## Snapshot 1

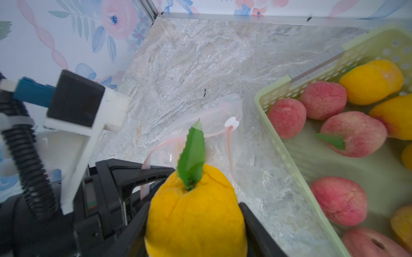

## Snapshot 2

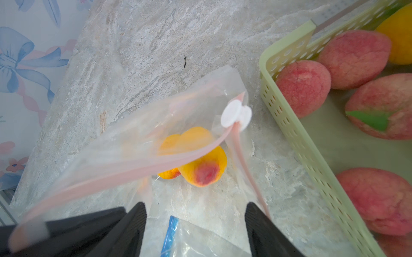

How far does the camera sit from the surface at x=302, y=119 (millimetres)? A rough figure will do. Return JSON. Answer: {"result_mm": 210}
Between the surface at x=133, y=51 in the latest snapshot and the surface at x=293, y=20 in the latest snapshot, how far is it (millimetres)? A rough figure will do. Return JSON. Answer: {"result_mm": 314}
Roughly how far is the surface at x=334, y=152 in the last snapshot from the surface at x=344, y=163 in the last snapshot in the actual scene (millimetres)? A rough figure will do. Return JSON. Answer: {"result_mm": 15}
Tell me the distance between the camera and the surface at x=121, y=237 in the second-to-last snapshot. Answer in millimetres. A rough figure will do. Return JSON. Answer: {"result_mm": 66}
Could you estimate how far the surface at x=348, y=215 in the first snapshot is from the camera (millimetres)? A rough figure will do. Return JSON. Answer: {"result_mm": 188}
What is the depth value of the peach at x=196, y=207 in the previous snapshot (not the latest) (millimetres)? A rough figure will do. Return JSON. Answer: {"result_mm": 72}
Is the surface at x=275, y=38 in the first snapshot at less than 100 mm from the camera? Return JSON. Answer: {"result": false}
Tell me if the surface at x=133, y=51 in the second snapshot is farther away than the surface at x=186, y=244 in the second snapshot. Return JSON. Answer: {"result": true}
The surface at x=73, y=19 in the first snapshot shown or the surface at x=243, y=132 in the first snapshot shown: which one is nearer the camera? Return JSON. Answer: {"result": "surface at x=243, y=132 in the first snapshot shown"}
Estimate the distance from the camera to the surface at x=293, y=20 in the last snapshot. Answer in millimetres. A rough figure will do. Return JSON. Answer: {"result_mm": 237}
